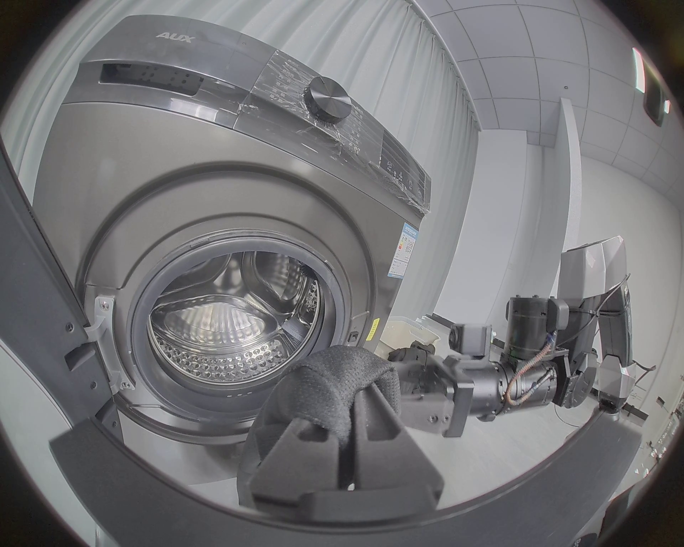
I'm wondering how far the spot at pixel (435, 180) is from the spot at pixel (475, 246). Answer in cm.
About 114.3 centimeters.
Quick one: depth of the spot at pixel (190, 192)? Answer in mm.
Estimated at 137 millimeters.
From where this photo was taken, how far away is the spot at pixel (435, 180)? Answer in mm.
1364 millimeters or so.
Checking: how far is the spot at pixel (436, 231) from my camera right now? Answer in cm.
163.2 centimeters, roughly.
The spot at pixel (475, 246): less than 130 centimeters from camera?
no
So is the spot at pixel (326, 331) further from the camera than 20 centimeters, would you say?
yes
